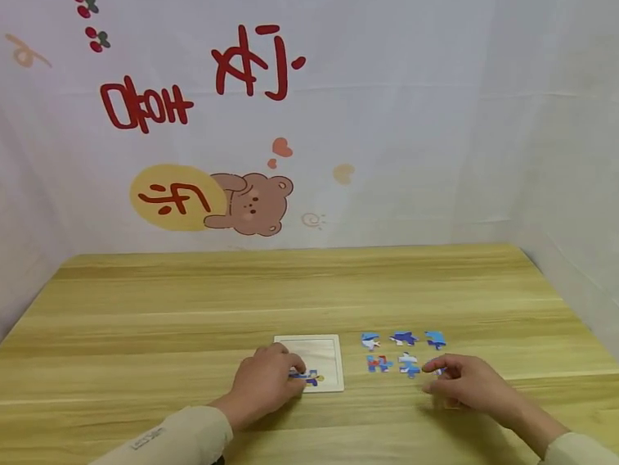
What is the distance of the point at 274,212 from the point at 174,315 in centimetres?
28.7

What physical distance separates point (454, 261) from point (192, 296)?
0.543m

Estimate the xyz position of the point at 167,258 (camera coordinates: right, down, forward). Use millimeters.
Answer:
(-301, 61, 825)

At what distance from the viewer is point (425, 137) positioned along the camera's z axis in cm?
70.7

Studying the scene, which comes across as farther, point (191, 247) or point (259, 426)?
point (191, 247)

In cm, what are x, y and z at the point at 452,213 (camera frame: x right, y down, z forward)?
(30.8, -4.7, 80.9)

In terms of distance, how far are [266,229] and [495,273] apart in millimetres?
493

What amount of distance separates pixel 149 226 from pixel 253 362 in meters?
0.408

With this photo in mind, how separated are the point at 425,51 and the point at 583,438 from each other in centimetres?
61.7

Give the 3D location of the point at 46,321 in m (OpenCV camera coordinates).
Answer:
(-0.461, 0.174, 0.692)

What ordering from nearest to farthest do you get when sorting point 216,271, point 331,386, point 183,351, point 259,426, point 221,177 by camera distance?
point 259,426 < point 331,386 < point 183,351 < point 221,177 < point 216,271

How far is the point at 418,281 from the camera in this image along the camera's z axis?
769 mm

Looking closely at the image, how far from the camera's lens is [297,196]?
77.2 cm

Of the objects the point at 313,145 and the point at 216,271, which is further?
the point at 216,271

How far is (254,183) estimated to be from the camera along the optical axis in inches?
29.16

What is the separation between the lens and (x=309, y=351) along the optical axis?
0.630 meters

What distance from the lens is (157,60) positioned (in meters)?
0.574

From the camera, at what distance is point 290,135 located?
0.681m

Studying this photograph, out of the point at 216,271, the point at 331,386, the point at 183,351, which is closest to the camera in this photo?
the point at 331,386

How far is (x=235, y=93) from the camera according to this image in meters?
0.612

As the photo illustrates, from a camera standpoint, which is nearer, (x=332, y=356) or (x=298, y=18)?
(x=298, y=18)

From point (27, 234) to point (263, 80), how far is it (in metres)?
0.518

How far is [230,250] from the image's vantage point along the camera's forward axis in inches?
33.23
